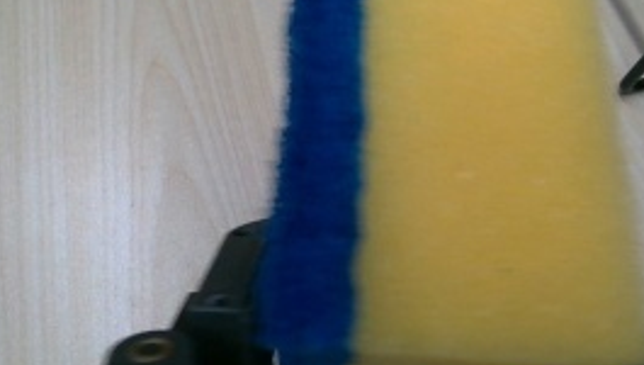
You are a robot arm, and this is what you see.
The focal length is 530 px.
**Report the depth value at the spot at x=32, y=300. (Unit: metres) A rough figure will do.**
approx. 0.15 metres

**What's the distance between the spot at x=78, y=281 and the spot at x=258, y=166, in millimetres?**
approx. 65 millimetres

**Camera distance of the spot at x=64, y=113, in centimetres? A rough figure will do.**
approx. 18 centimetres

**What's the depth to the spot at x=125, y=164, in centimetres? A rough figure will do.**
approx. 17 centimetres

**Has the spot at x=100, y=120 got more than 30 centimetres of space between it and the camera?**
no

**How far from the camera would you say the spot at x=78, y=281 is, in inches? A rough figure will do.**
approx. 6 inches

